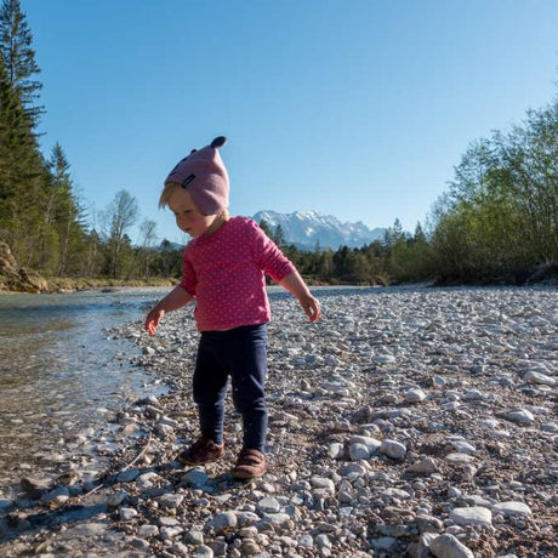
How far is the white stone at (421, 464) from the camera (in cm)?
232.9
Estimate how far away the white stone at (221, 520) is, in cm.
191.4
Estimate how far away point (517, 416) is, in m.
3.01
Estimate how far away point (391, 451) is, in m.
2.55
